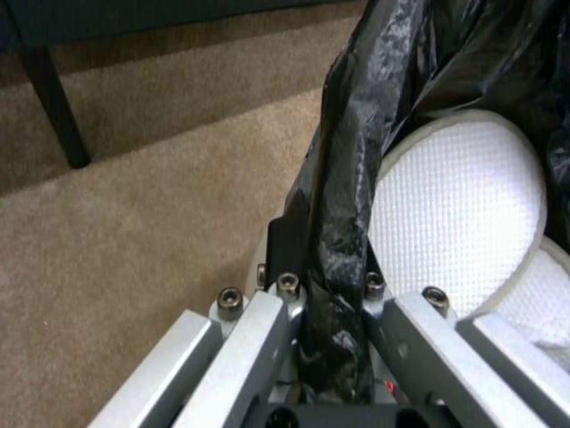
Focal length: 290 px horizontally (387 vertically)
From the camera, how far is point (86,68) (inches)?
18.0 inches

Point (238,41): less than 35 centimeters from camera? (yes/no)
No

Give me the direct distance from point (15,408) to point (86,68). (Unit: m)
0.360 meters

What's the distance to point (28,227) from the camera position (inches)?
14.5 inches

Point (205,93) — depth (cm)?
52.2 centimeters

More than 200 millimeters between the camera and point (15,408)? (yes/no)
Yes

